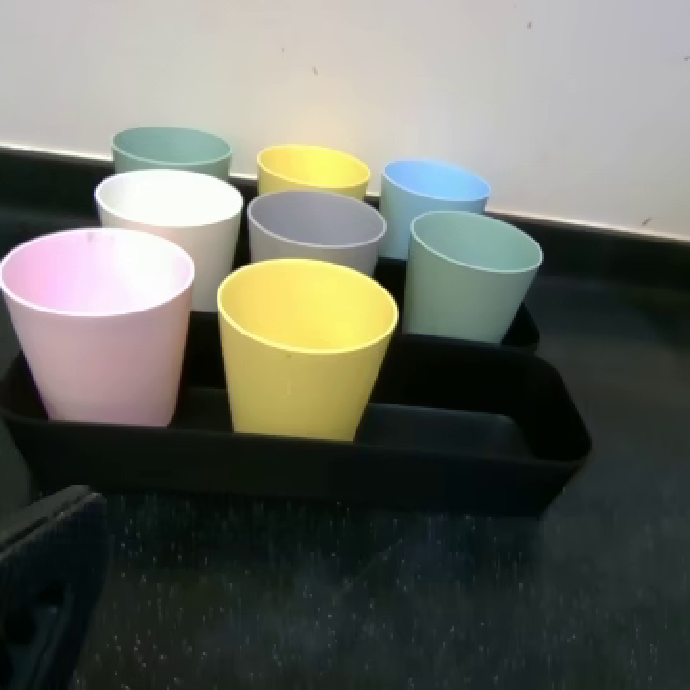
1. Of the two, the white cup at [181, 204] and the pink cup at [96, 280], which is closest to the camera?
pink cup
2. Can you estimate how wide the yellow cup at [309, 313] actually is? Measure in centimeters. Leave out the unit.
6
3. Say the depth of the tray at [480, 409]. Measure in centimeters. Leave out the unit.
36
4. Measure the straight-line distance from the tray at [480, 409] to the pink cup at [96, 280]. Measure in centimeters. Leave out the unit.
22
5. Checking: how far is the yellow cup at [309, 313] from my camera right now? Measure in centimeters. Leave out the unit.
30
